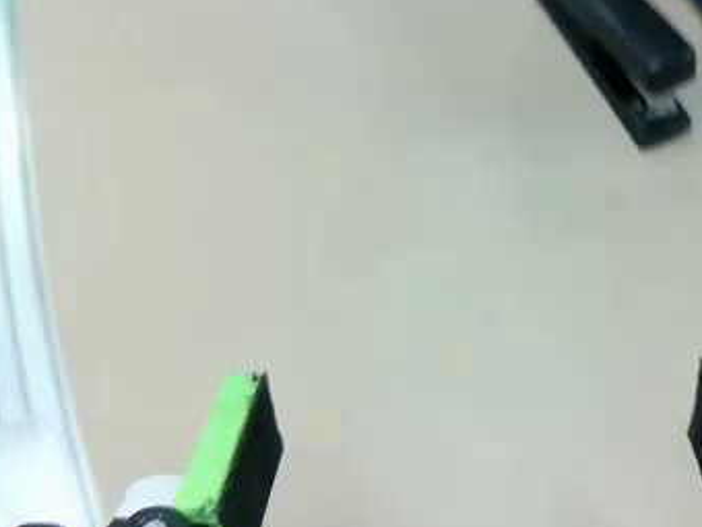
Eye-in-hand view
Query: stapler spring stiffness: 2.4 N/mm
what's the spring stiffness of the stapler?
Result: 2.4 N/mm
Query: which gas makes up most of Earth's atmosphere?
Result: nitrogen
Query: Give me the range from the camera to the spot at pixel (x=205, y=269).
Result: 37.2 centimeters
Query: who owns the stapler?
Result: can't tell from the photo
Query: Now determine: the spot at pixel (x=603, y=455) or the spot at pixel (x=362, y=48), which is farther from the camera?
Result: the spot at pixel (x=362, y=48)
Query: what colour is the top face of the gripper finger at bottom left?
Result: bright green
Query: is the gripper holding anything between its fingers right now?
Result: No, there's nothing between the fingers.
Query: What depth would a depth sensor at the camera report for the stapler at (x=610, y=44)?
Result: 33.7 centimeters
